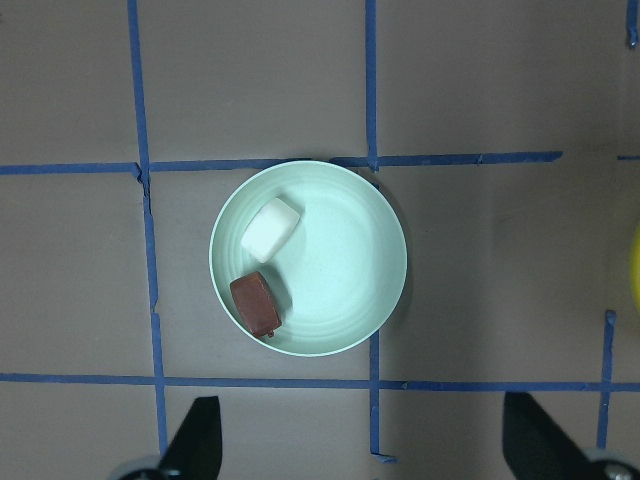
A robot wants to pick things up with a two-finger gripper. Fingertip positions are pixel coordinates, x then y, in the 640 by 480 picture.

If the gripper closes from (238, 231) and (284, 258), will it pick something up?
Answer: Yes

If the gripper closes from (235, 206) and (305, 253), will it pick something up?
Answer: No

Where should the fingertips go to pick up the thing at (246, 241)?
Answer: [[246, 211], [295, 246]]

